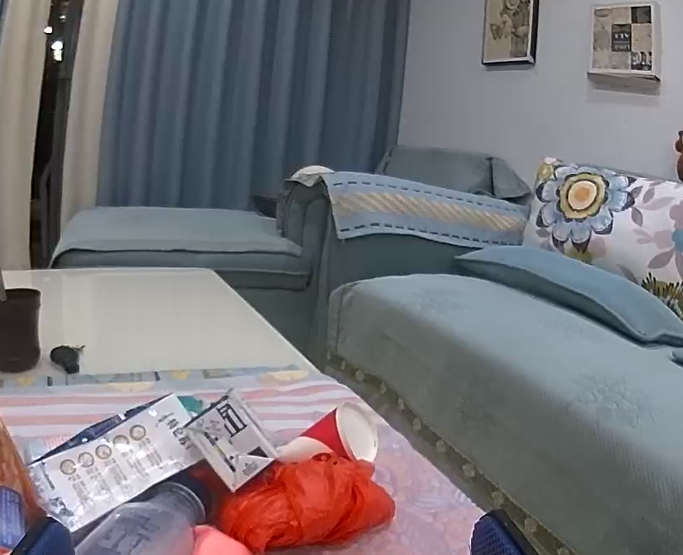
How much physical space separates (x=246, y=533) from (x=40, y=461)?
0.14m

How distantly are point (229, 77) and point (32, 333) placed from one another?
205.3cm

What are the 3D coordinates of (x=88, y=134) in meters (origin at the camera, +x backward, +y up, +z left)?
(-2.059, 0.700, 1.110)

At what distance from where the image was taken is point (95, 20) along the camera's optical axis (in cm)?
195.0

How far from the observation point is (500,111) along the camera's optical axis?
2060 mm

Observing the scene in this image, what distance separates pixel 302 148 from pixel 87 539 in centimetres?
241.9

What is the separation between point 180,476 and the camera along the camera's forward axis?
0.31m

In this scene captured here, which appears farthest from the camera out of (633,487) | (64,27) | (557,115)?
(64,27)

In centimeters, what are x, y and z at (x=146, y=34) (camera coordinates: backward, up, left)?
(-207.4, 118.8, 84.9)

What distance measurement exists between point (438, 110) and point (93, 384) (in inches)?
89.74

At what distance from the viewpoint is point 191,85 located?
2.23 meters

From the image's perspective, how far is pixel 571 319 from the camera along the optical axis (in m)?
1.01

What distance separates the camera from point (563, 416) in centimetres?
67.1

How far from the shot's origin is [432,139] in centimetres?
246.6

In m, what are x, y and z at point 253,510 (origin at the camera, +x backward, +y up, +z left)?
(-0.294, -0.146, 0.054)

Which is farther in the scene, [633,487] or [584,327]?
[584,327]

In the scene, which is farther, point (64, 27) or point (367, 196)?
point (64, 27)

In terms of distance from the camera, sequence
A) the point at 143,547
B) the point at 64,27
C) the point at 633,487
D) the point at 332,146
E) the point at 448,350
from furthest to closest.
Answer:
the point at 332,146
the point at 64,27
the point at 448,350
the point at 633,487
the point at 143,547

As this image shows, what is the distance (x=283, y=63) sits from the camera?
93.27 inches

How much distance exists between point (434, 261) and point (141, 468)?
3.839 feet

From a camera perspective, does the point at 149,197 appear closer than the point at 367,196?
No

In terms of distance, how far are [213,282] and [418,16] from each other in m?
2.20

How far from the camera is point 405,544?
33.3 cm
